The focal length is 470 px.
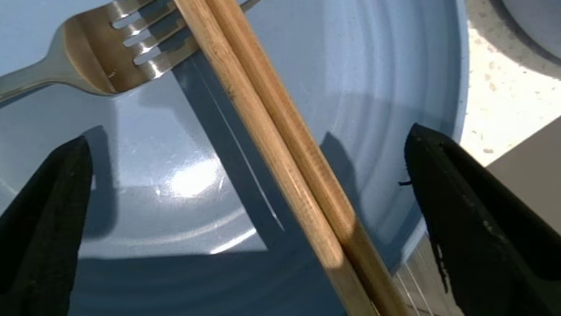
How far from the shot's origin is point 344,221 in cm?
12.1

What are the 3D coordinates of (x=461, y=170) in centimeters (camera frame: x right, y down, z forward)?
(4.0, 0.3, 11.1)

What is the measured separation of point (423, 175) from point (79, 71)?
0.097m

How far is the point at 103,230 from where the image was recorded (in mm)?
131

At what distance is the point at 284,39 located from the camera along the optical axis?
155 millimetres

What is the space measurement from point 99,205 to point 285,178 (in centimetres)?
5.6

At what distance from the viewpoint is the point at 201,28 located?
0.387 ft

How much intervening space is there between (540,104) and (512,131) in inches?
0.70

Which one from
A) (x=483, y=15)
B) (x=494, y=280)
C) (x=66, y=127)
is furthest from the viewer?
(x=483, y=15)

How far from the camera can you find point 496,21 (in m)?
0.194

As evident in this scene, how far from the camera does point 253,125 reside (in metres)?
0.120

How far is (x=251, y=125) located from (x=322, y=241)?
0.035 m

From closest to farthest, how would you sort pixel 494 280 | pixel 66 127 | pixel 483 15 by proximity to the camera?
pixel 494 280, pixel 66 127, pixel 483 15

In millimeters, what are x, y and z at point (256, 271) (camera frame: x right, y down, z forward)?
(-8, 34, 139)

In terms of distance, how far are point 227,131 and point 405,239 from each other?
0.061 metres

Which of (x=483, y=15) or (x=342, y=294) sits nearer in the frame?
(x=342, y=294)

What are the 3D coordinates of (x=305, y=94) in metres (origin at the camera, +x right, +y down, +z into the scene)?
(0.007, -0.021, 0.154)

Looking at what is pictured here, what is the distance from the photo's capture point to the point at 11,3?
0.421 feet

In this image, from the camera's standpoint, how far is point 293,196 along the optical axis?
0.393ft

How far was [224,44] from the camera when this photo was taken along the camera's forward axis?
11.9 cm

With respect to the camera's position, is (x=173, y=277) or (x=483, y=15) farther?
(x=483, y=15)

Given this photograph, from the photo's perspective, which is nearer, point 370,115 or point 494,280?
point 494,280

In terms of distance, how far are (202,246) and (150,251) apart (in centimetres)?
1.6
